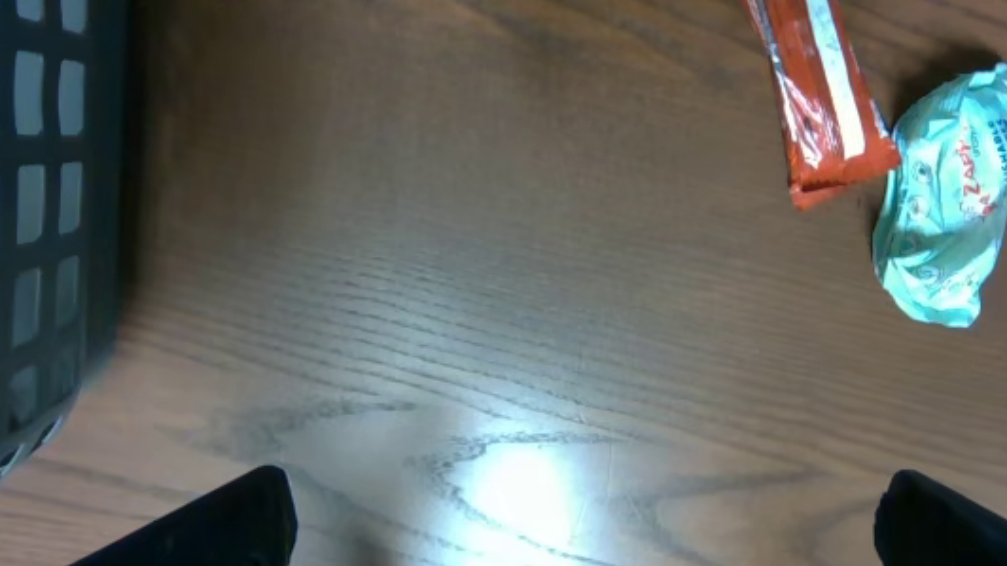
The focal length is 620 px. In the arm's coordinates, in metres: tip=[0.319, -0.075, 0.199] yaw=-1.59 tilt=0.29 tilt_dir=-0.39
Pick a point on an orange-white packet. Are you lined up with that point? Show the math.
Orange-white packet: pixel (839, 144)
Going straight down, the gripper lands at: (532, 276)
Offset right in the picture ≈ 0.136 m
Offset up in the picture ≈ 0.064 m
Picture right, in the arm's axes = (cos(yaw), sin(yaw)) = (cos(-1.59), sin(-1.59)) = (-0.019, -1.000)
Picture up, in the arm's axes = (-sin(yaw), cos(yaw)) = (1.000, -0.019)
Move = offset right * picture right + offset up * picture up = 0.136 * (-0.019, -1.000) + 0.064 * (1.000, -0.019) = (0.061, -0.137) m
Target = tip + move = (0.319, -0.075) + (0.061, -0.137) = (0.380, -0.212) m
Length of the move = sqrt(0.061^2 + (-0.137)^2) = 0.150 m
Lined up (within 0.02 m)? 0.150 >= 0.02, so no
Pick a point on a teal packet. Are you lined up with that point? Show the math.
Teal packet: pixel (937, 237)
Going straight down, the gripper lands at: (532, 276)
Offset right in the picture ≈ 0.187 m
Offset up in the picture ≈ 0.023 m
Picture right, in the arm's axes = (cos(yaw), sin(yaw)) = (cos(-1.59), sin(-1.59)) = (-0.019, -1.000)
Picture up, in the arm's axes = (-sin(yaw), cos(yaw)) = (1.000, -0.019)
Move = offset right * picture right + offset up * picture up = 0.187 * (-0.019, -1.000) + 0.023 * (1.000, -0.019) = (0.019, -0.187) m
Target = tip + move = (0.319, -0.075) + (0.019, -0.187) = (0.338, -0.262) m
Length of the move = sqrt(0.019^2 + (-0.187)^2) = 0.188 m
Lined up (within 0.02 m)? 0.188 >= 0.02, so no
